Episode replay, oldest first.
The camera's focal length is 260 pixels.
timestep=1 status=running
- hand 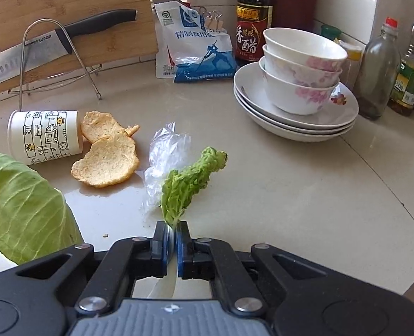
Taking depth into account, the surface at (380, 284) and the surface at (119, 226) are 26 centimeters apart.
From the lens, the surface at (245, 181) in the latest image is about 28 centimeters away.
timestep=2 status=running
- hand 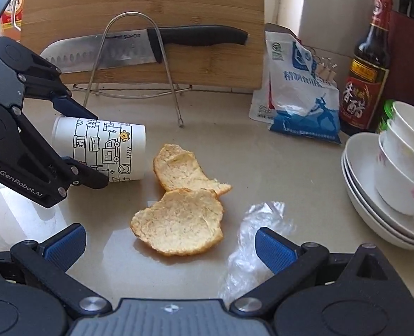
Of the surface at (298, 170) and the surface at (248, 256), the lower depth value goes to the surface at (248, 256).
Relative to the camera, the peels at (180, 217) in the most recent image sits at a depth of 23 centimeters.
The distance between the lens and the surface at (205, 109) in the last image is 40 centimeters.
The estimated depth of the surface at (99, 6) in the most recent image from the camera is 29 centimeters.
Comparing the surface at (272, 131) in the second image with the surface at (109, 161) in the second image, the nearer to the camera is the surface at (109, 161) in the second image.
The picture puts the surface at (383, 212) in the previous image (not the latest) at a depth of 25 centimeters.
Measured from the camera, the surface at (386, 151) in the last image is 23 centimeters away.
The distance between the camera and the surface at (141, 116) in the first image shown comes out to 36 centimeters.
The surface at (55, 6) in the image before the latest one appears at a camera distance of 31 centimeters.
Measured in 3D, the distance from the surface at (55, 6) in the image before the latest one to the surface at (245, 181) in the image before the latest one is 39 centimeters.
